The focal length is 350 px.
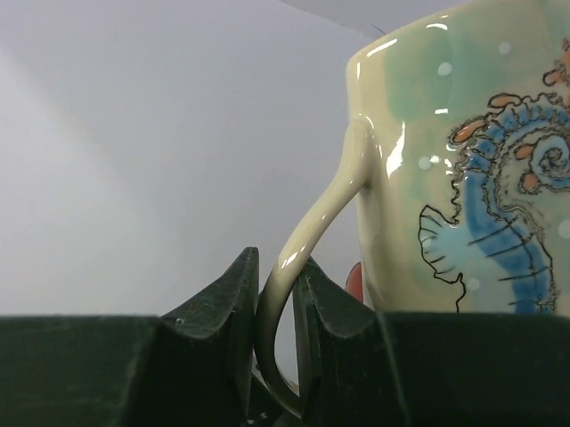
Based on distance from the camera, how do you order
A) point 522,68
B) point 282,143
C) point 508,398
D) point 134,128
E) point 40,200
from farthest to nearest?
point 282,143 > point 134,128 > point 40,200 > point 522,68 > point 508,398

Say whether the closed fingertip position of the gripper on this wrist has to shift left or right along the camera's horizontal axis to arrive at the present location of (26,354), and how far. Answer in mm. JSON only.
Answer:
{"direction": "left", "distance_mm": 20}

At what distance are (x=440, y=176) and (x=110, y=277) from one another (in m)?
0.58

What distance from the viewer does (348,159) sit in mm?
134

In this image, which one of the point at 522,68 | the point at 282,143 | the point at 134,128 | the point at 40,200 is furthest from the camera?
the point at 282,143

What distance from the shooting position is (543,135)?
0.12m

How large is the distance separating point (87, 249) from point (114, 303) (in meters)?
0.10

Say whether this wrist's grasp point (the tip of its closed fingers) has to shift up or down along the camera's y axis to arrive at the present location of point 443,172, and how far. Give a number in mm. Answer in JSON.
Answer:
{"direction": "up", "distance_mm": 33}

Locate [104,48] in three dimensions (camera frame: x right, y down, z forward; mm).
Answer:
(-312, -286, 606)

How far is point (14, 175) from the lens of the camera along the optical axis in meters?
0.53

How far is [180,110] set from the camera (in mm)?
690

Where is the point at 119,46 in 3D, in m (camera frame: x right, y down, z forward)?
(-0.290, -0.294, 0.616)

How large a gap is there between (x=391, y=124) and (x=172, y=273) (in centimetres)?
61.8

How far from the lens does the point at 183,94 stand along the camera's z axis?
2.278ft

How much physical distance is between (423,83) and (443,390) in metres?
0.12

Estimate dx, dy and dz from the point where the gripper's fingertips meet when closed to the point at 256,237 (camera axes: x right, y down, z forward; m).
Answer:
(-0.052, 0.033, 0.562)

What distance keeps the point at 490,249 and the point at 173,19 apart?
0.75 meters

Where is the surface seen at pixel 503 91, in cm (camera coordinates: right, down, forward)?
(7.4, -4.1, 11.6)

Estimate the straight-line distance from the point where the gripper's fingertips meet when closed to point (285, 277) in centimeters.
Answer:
3.2

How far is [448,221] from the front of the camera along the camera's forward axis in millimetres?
126

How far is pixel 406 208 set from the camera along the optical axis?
5.13 inches

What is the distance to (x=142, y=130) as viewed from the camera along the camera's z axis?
62.4cm

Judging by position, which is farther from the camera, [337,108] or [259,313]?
[337,108]

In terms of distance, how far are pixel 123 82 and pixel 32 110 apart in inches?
5.86

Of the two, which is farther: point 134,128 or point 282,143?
point 282,143

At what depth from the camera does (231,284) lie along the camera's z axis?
0.10 metres
